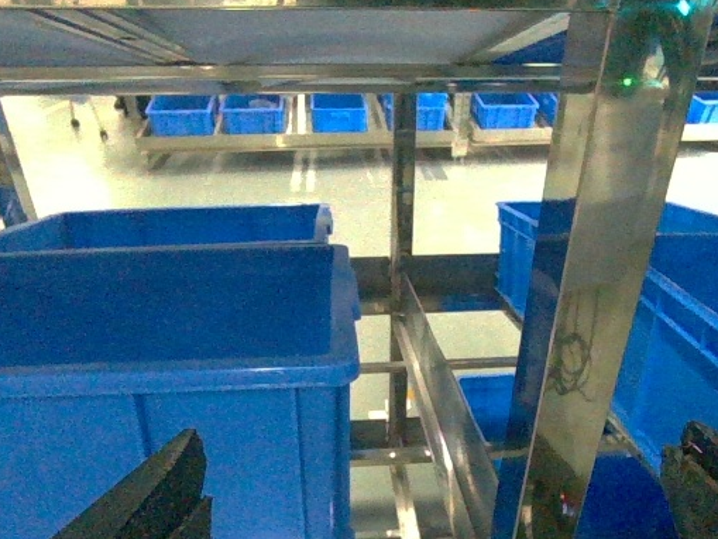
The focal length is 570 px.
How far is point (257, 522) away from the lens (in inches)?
15.54

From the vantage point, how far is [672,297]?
0.450 metres

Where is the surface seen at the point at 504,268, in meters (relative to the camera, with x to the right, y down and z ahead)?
(0.256, 0.000, 0.995)

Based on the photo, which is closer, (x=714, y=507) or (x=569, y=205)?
(x=714, y=507)

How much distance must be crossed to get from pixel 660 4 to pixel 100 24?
240 mm

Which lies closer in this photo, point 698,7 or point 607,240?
point 698,7

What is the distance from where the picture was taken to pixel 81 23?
27.7 cm

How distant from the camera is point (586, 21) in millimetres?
204

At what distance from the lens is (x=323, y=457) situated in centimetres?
38.2

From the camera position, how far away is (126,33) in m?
0.310

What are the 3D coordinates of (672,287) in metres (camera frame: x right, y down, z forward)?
(0.259, 0.014, 0.456)

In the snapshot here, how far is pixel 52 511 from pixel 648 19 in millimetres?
439

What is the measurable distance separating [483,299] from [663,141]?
86.1 cm

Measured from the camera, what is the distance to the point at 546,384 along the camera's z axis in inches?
10.31

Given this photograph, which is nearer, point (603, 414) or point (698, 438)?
point (698, 438)

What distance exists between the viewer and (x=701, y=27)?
192 mm

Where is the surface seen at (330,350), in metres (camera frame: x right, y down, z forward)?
(-0.018, 0.053, 0.372)

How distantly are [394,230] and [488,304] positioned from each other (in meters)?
0.229

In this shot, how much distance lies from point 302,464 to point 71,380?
0.501 feet

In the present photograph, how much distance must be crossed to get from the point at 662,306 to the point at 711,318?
0.068 metres

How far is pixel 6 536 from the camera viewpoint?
393 mm

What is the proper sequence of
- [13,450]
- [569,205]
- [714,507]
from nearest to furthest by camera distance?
[714,507] → [569,205] → [13,450]

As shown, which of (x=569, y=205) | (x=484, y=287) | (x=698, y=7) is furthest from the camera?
(x=484, y=287)
